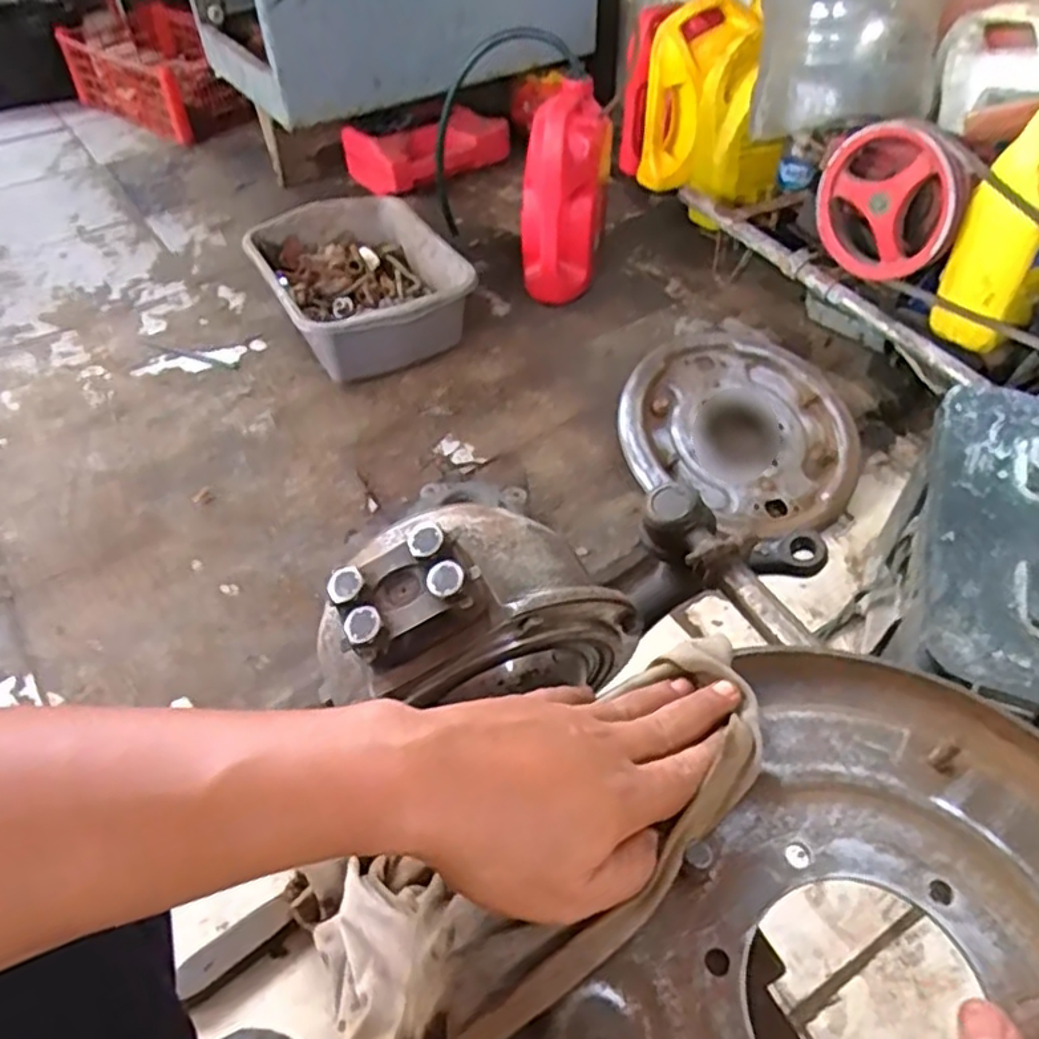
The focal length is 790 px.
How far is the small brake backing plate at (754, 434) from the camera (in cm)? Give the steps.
Edges: (617, 434), (859, 434)
Physical size ~ 29.9 cm
Size in the image = 859 - 617 = 242 px
Depth = focal length * physical size / size in the image = 790 * 29.9 / 242 = 97.6 cm
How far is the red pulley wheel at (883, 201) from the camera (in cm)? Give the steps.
Edges: (894, 119), (894, 280)
Physical size ~ 20.2 cm
Size in the image = 280 - 119 = 161 px
Depth = focal length * physical size / size in the image = 790 * 20.2 / 161 = 99.1 cm
